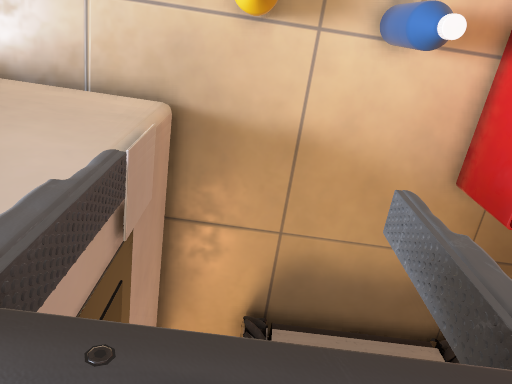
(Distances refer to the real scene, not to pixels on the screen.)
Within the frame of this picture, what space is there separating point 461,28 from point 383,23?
216 mm

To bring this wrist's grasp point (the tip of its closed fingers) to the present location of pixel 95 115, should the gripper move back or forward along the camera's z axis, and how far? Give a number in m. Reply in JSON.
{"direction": "forward", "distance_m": 0.440}

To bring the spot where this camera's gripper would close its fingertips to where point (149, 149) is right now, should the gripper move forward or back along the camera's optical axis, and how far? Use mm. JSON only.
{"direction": "forward", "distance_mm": 388}

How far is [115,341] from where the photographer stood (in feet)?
0.24

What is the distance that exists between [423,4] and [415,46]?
0.188ft

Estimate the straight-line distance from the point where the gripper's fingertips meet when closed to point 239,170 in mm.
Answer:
672

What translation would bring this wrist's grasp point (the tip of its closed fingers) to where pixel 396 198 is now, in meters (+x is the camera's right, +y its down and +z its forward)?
(0.065, 0.002, -0.005)

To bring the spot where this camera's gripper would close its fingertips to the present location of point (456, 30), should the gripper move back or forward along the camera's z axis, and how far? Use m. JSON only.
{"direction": "forward", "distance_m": 0.343}

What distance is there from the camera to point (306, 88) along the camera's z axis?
81.5 cm

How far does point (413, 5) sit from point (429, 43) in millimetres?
75

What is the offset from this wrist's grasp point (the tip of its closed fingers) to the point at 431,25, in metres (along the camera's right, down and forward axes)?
(0.238, -0.228, 0.376)

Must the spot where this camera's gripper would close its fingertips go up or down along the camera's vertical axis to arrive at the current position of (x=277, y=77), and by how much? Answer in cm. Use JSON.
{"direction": "up", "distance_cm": 21.7}

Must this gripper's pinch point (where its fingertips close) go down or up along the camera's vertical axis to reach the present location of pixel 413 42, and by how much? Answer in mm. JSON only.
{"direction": "up", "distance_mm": 221}

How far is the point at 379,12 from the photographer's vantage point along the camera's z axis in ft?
2.51

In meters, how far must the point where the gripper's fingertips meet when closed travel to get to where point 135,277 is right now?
0.54

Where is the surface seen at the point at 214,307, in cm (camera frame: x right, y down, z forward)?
(-9.7, 27.1, 100.4)

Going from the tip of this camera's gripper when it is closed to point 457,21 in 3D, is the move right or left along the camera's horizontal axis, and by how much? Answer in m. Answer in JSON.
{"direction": "right", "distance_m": 0.256}

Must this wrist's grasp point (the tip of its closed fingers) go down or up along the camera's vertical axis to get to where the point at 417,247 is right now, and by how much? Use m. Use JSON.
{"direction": "down", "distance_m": 0.022}

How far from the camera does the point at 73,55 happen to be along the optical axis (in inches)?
31.36

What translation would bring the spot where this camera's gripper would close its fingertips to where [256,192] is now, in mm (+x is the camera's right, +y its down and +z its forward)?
(0, 0, 687)
